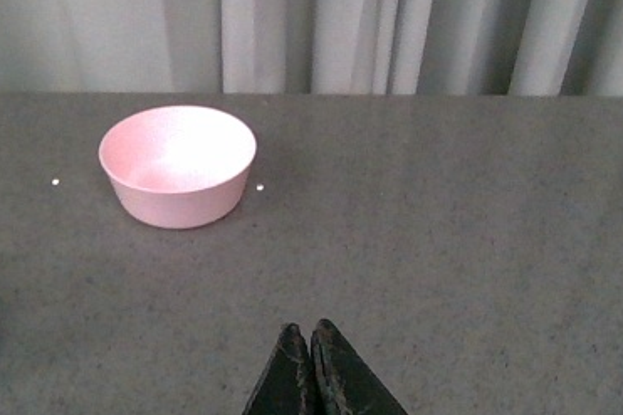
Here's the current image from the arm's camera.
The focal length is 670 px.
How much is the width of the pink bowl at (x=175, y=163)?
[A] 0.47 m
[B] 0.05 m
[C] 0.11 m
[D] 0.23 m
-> C
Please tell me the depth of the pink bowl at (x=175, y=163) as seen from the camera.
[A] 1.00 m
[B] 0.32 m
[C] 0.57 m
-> C
